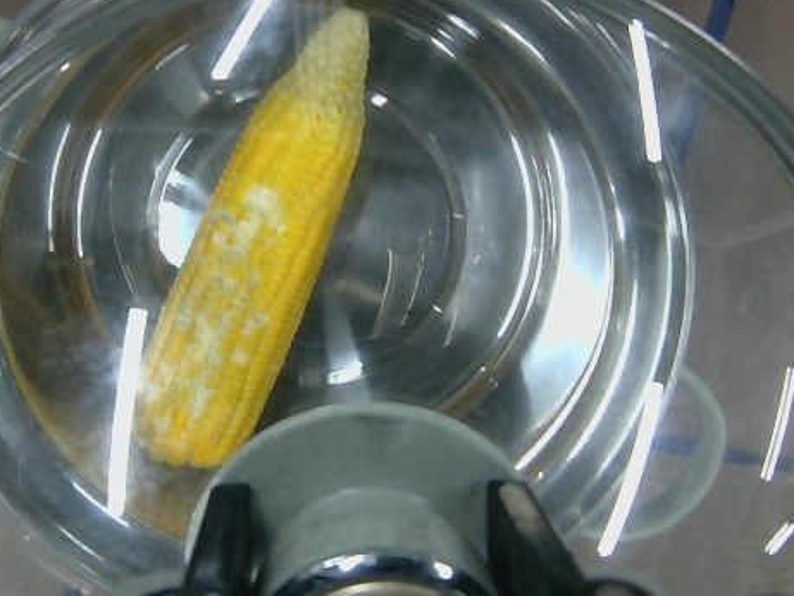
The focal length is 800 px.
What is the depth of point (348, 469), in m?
0.139
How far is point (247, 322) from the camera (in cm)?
28.8
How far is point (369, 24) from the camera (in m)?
0.248
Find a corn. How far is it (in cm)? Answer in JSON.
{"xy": [241, 290], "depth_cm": 28.5}
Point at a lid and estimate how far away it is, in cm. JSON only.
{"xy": [474, 264], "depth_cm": 28.9}
